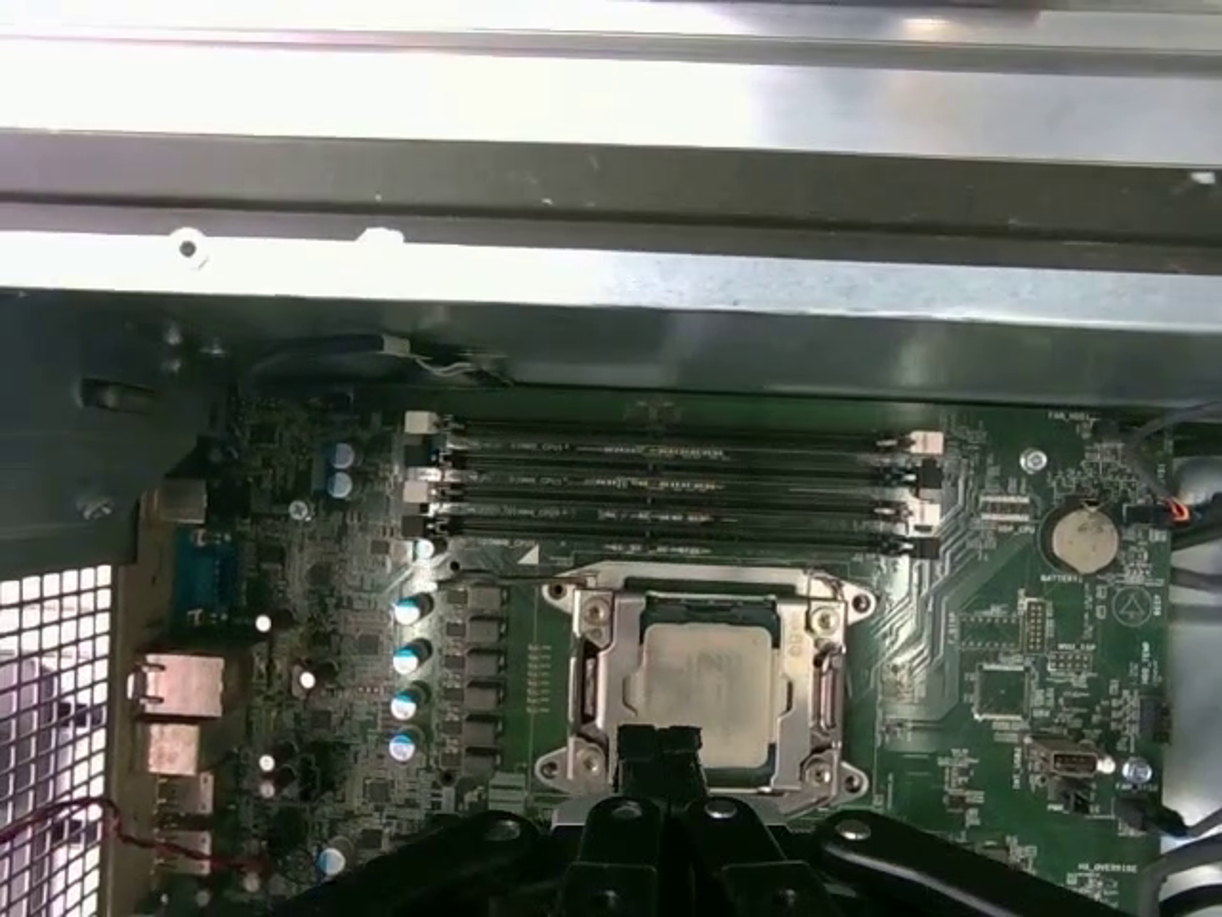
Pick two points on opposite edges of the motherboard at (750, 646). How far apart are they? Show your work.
Actual size ≈ 29.8 cm
Edges: (176, 644), (1165, 649)
Size in the image = √((1165 − 176)² + (649 − 644)²) = 989 px
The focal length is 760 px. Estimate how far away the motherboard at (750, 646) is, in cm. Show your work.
Distance from the camera = focal length × actual size ÷ size in the image = 760 × 29.8 ÷ 989 = 22.9 cm
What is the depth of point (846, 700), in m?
0.234
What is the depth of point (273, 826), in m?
0.233
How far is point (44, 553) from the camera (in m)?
0.176
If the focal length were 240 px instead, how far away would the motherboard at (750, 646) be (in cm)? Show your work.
Distance from the camera = focal length × actual size ÷ size in the image = 240 × 29.8 ÷ 989 = 7.2 cm
